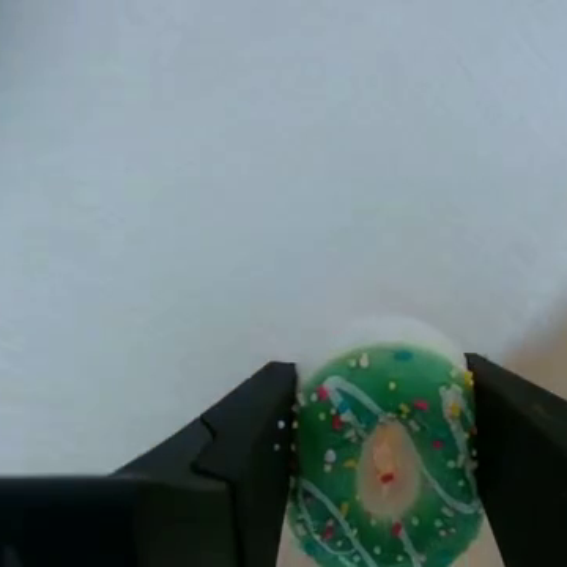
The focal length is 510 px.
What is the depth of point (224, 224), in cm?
12.8
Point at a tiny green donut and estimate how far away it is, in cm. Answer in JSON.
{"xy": [383, 511], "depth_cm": 8.6}
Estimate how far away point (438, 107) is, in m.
0.125
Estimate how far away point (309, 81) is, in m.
0.128
